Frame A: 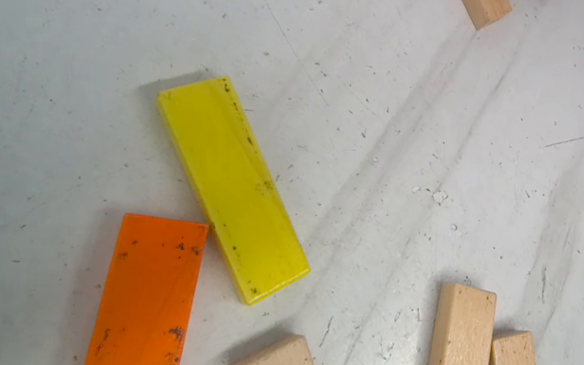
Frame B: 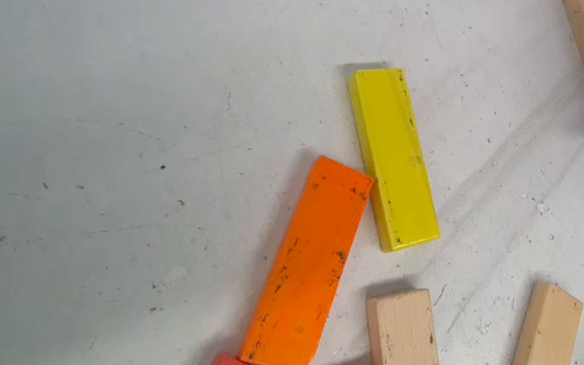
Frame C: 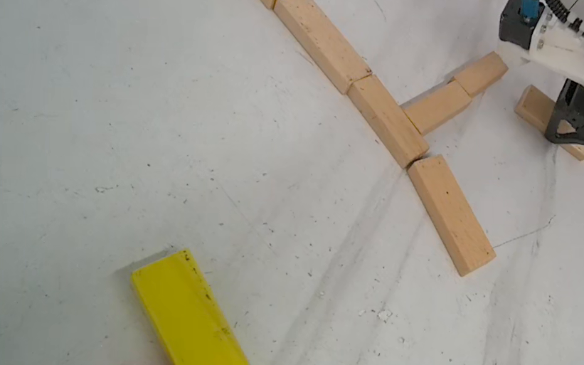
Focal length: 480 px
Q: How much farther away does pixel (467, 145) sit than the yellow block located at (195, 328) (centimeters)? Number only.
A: 12.3
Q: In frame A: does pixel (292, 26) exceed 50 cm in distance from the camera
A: No
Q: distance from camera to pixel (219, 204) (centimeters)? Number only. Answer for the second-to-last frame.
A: 23.7
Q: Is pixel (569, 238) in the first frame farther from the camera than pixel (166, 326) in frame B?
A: Yes
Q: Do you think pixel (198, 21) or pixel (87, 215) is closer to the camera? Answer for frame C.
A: pixel (87, 215)
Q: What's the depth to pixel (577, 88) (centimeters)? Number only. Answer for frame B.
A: 29.9
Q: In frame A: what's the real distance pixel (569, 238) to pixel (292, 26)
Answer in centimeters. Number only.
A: 21.4
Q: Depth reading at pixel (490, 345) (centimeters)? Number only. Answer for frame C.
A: 32.3
